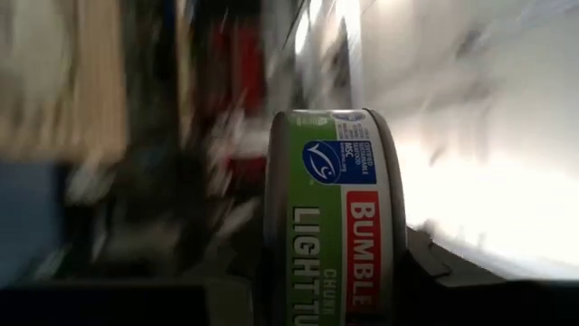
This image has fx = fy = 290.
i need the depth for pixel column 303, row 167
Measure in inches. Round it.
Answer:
~3 inches
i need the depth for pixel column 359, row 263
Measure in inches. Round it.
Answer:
~3 inches
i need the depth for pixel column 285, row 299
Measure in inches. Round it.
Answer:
~3 inches
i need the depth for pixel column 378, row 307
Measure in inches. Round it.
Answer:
~3 inches
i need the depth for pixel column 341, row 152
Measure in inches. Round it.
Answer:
~3 inches
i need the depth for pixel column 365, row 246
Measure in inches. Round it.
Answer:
~3 inches
